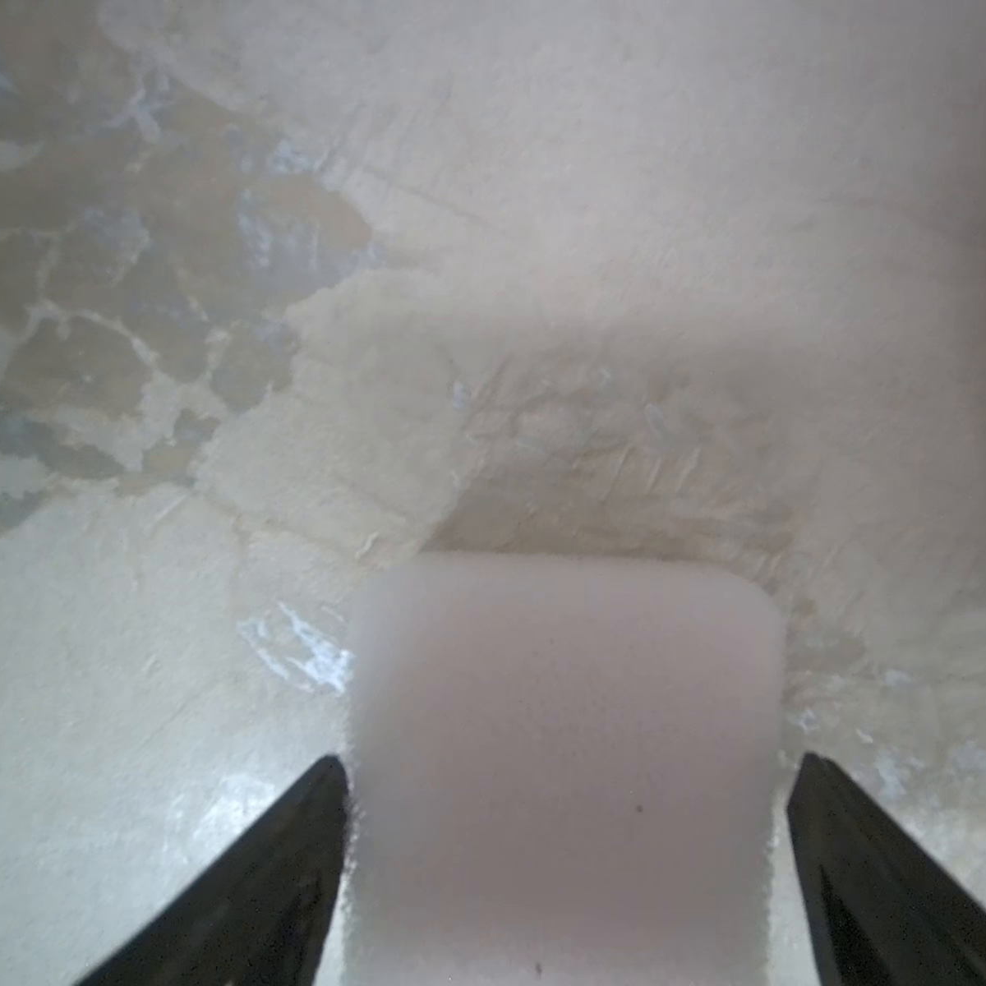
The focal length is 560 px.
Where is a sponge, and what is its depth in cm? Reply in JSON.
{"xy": [564, 713], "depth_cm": 9.0}
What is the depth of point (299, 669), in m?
0.116
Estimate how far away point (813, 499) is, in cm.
11.5
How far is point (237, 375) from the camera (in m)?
0.114
